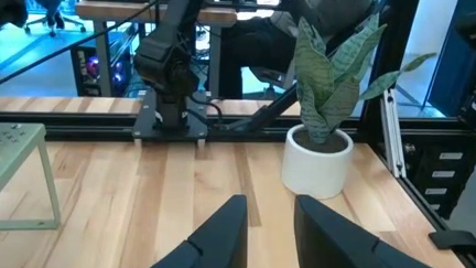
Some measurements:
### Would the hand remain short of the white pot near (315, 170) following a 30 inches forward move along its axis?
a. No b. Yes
a

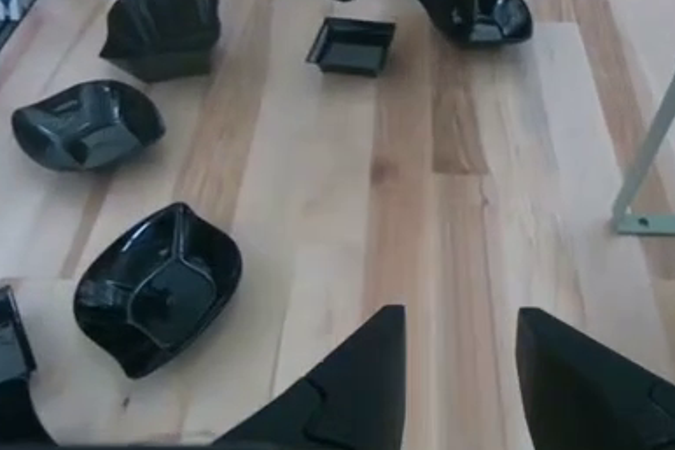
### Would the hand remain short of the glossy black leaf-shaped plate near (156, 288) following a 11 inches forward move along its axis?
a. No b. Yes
a

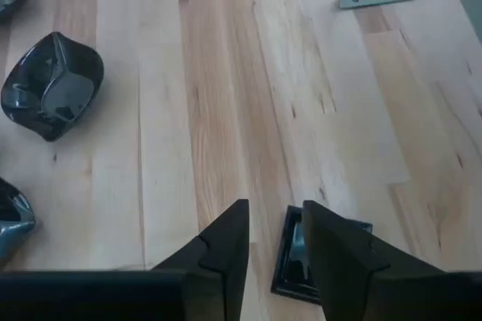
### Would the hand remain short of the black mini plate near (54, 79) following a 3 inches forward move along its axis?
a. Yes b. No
a

